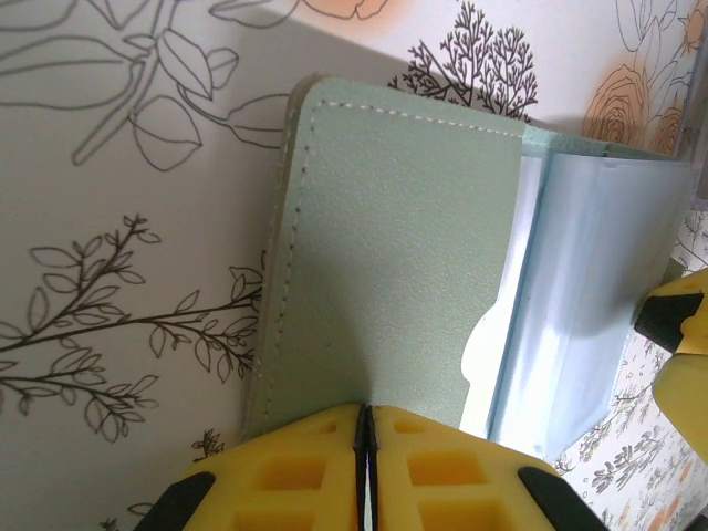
Question: How far is the spot at (138,210) from me, looking through this camera? Reply in plain English.
Answer: Somewhere near 6.0 cm.

Question: Please report the distance between the lens and the spot at (510,107). Reply in plain English.
Answer: The camera is 10.0 cm from the spot at (510,107).

Question: What's the z-distance of the spot at (180,374) from the camera? Reply in plain English.
Answer: The depth is 7.1 cm.

Question: Where along the depth axis is the spot at (593,326), counting from the camera? Reply in plain English.
Answer: Looks like 14.1 cm.

